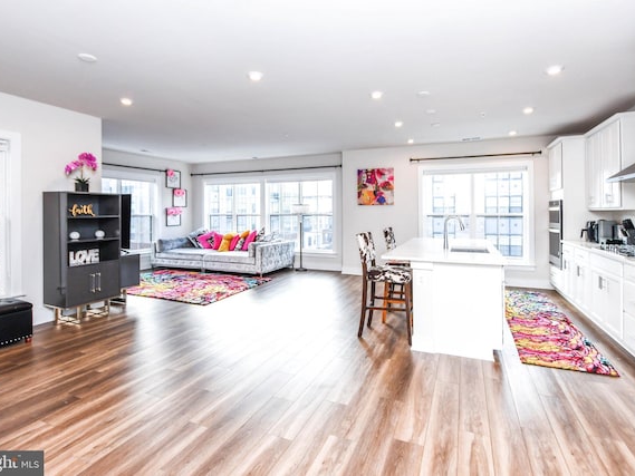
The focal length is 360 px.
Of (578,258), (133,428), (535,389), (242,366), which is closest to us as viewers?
(133,428)

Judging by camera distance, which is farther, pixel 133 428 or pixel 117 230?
pixel 117 230

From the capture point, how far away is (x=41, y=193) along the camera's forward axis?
4.31 m

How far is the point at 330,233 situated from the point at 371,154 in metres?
1.95

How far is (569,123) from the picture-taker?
5.14 m

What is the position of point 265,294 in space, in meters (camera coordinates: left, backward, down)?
(0.82, -5.71, 0.90)

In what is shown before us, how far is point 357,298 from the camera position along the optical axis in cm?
543

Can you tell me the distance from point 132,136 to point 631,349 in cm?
700

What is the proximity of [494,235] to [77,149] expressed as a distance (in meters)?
6.61

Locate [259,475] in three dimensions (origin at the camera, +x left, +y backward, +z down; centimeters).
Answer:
(28, -175, 115)

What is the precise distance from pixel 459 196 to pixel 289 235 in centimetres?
383

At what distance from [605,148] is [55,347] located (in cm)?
638

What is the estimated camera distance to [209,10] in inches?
91.1

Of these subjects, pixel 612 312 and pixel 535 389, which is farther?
pixel 612 312

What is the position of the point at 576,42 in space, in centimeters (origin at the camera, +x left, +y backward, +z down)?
(-198, -273, -149)

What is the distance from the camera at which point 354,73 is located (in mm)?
3317

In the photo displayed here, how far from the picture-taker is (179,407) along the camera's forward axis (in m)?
2.39

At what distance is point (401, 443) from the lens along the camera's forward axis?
1.99 meters

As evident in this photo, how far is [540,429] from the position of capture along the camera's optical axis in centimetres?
209

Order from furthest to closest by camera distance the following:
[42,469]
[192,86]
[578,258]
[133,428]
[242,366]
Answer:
1. [578,258]
2. [192,86]
3. [242,366]
4. [133,428]
5. [42,469]

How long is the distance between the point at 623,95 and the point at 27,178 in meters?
6.80

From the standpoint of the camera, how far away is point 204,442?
6.63 feet

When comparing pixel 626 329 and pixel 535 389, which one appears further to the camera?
pixel 626 329
